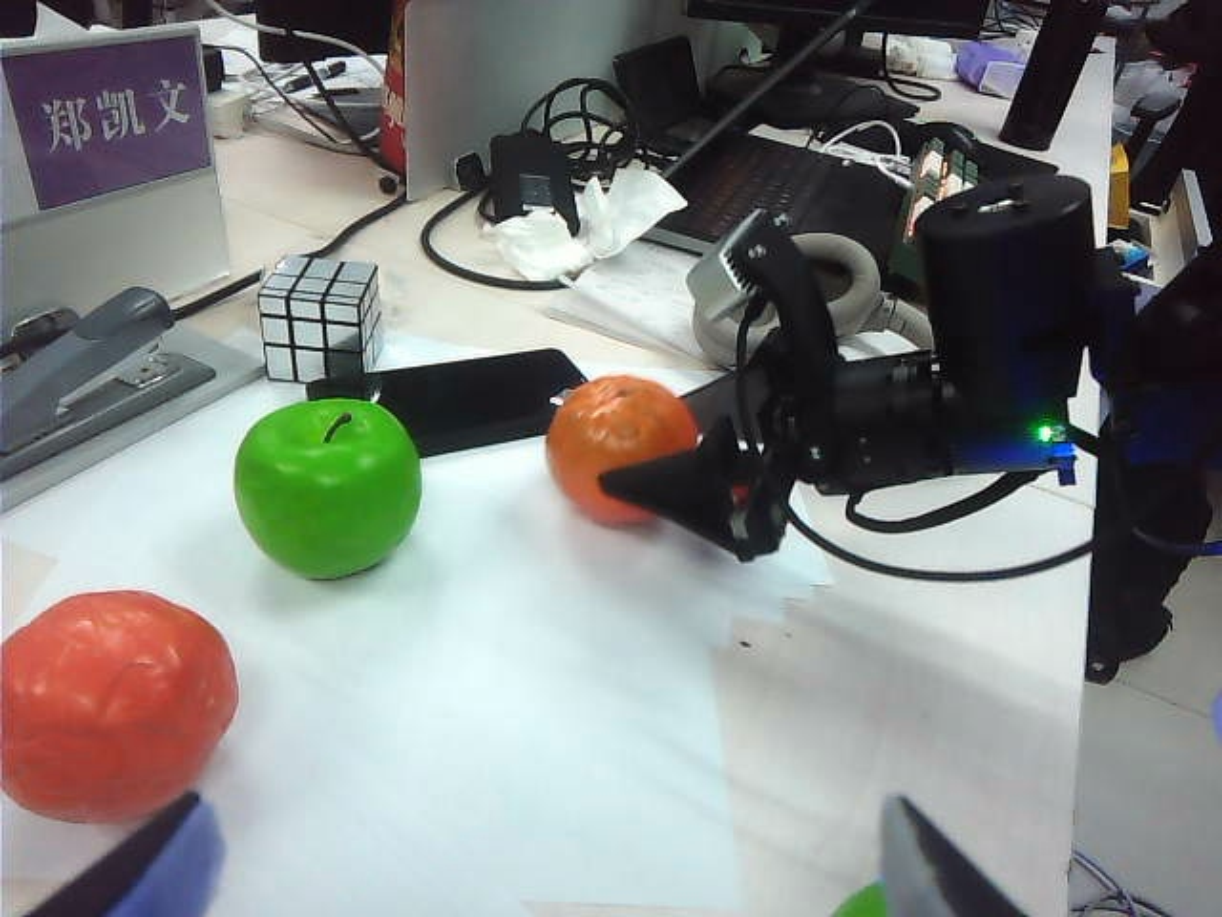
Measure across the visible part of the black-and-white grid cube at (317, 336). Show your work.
Physical span ≈ 7.5 cm
Edges: (317, 258), (317, 379)
Apparent span = 379 − 258 = 121 px
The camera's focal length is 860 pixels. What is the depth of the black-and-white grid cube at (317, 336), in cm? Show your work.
Depth = focal length × physical span ÷ apparent span = 860 × 7.5 ÷ 121 = 53.3 cm
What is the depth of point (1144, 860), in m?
1.23
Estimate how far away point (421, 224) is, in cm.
74.9
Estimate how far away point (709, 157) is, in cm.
92.8
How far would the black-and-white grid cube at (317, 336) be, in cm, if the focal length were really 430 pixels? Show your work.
Depth = focal length × physical span ÷ apparent span = 430 × 7.5 ÷ 121 = 26.7 cm
